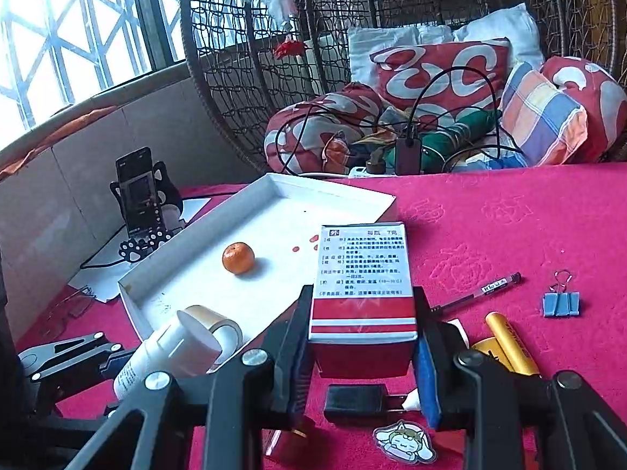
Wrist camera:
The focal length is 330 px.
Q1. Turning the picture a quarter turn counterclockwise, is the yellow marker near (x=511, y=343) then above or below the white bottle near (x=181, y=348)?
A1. above

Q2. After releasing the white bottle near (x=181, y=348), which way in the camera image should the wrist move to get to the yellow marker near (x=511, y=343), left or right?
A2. right

